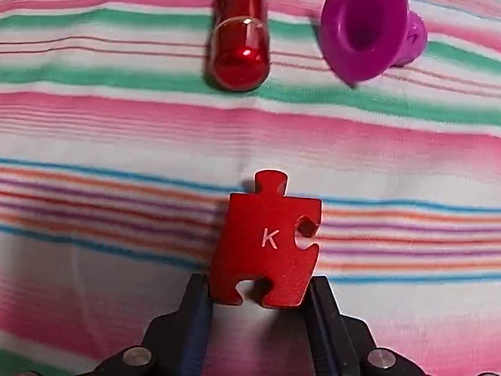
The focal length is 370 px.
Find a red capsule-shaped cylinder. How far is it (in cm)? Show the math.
Location: (240, 36)
Edge pixels: (212, 31), (268, 31)
Span in pixels = 268 − 212 = 56 px
True span ≈ 2.5 cm
Depth = focal length × true span / span in pixels = 370 × 2.5 / 56 = 16.5 cm
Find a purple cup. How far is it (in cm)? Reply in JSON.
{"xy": [368, 31], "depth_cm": 15.3}
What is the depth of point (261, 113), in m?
0.158
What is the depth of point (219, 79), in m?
0.157
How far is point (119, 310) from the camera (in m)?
0.117
